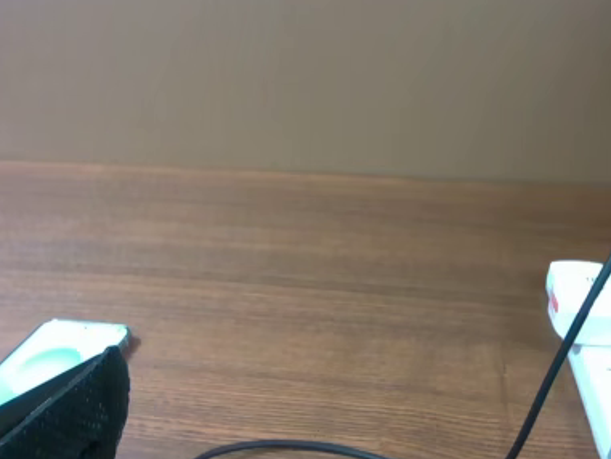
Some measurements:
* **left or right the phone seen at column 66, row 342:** left
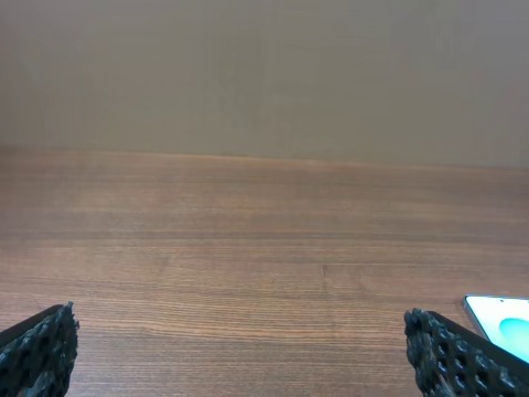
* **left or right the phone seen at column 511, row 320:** right
